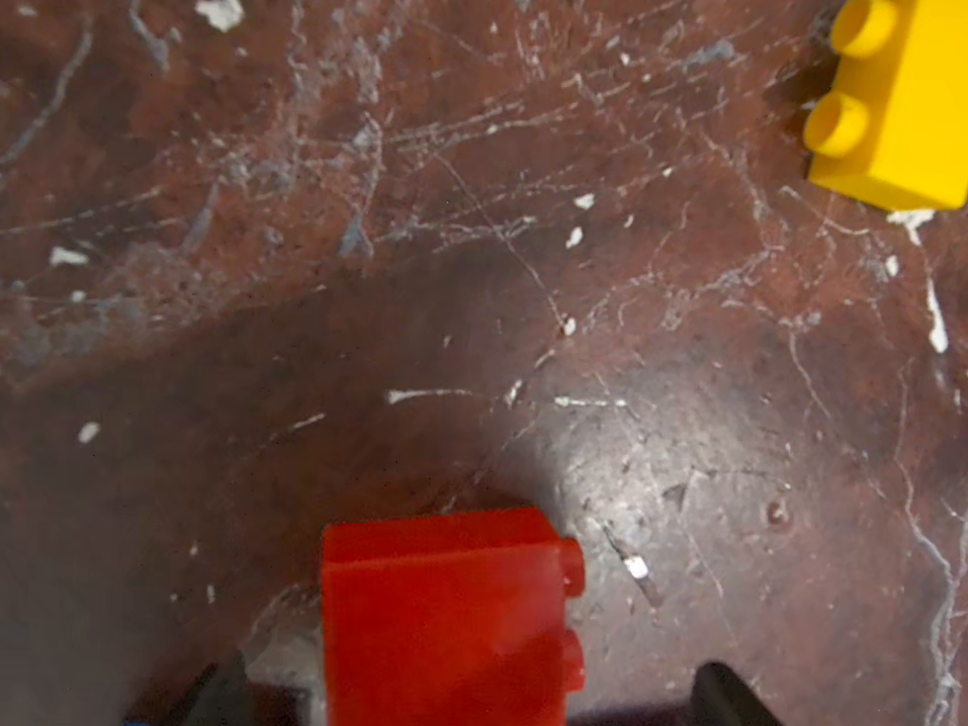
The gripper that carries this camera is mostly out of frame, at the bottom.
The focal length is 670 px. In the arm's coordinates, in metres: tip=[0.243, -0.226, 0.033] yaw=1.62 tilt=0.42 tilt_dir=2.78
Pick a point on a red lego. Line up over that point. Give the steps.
Red lego: at (448, 634)
Going straight down, the gripper lands at: (448, 658)
Gap right in the image ≈ 0.000 m
Gap up in the image ≈ 0.003 m
Image right, in the arm's axes = (cos(yaw), sin(yaw)) = (cos(1.62), sin(1.62)) = (-0.049, 0.999)
Image up, in the arm's axes = (-sin(yaw), cos(yaw)) = (-0.999, -0.049)
Move = gap right * image right + gap up * image up = 0.000 * (-0.049, 0.999) + 0.003 * (-0.999, -0.049) = (-0.003, 0.000) m
Target = tip + move = (0.243, -0.226) + (-0.003, 0.000) = (0.240, -0.226) m
Length of the move = sqrt((-0.003)^2 + 0.000^2) = 0.003 m
Lined up before the move (within 0.02 m)? 0.003 < 0.02, so yes
